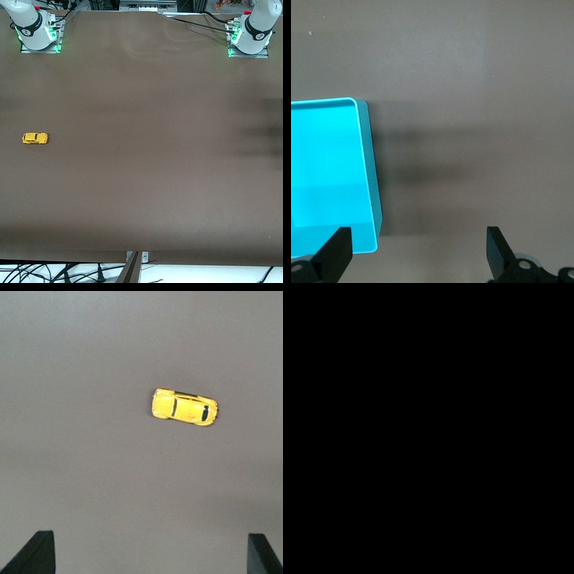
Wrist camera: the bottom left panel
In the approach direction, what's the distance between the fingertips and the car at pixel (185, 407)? 353 mm
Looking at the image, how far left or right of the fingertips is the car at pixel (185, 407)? 29 mm to the right
